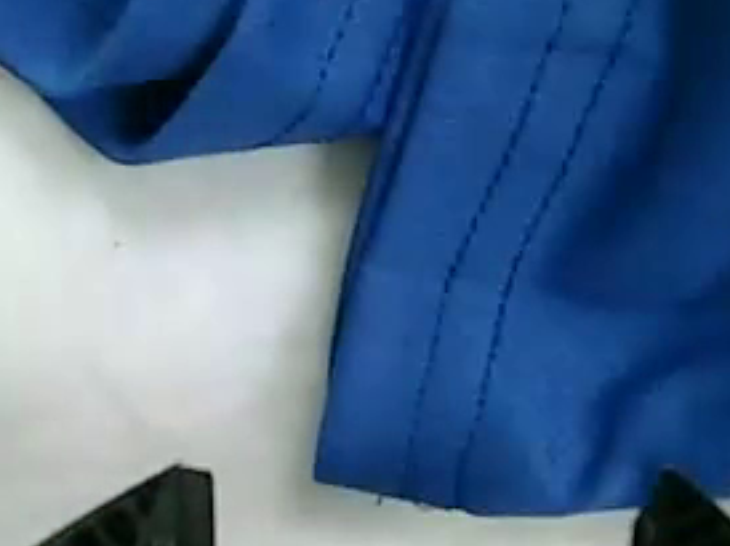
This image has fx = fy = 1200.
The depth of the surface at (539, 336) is 15.3 cm.
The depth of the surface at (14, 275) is 16.8 cm.
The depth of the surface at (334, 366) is 15.1 cm.
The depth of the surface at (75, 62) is 15.1 cm.
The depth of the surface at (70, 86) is 14.7 cm.
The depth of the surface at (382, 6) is 14.1 cm.
